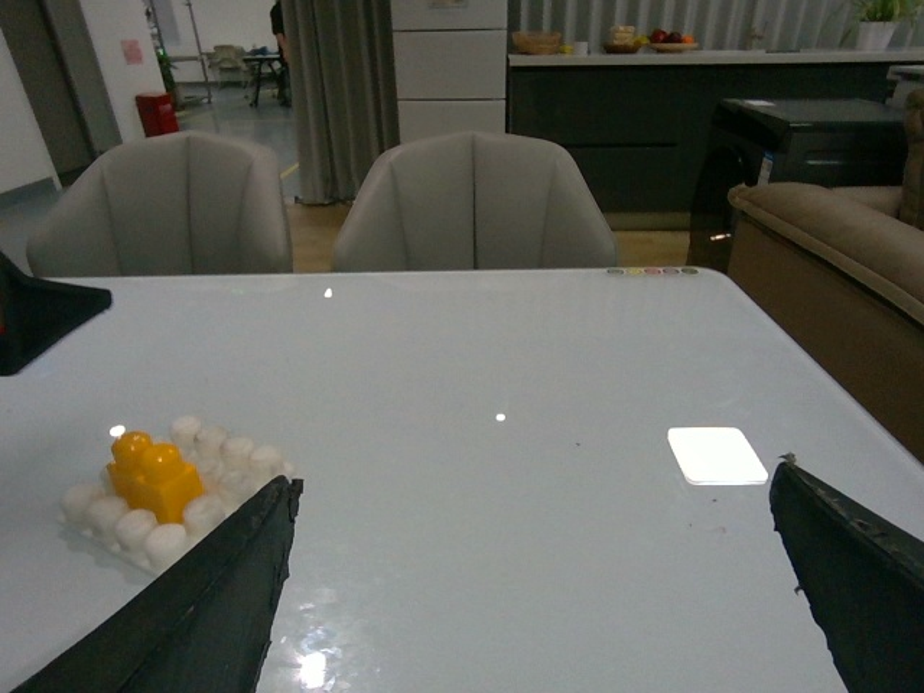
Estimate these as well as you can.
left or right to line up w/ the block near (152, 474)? left
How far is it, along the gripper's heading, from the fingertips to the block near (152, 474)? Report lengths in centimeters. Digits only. 23.5
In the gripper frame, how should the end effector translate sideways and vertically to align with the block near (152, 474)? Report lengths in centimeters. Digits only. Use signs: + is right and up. -23.2, -21.1
